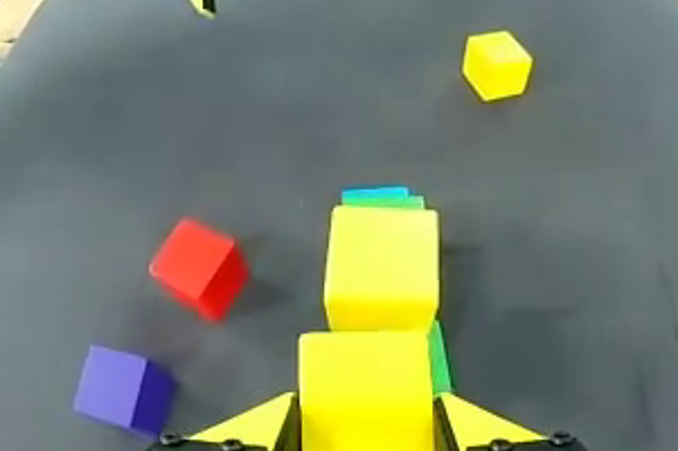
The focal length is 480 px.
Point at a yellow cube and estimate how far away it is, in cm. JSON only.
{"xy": [366, 391], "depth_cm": 10.0}
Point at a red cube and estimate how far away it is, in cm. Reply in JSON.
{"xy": [201, 267], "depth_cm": 19.1}
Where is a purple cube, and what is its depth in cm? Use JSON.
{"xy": [127, 391], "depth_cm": 16.0}
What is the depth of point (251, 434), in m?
0.08
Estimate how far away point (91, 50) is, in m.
0.32
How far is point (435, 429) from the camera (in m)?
0.10
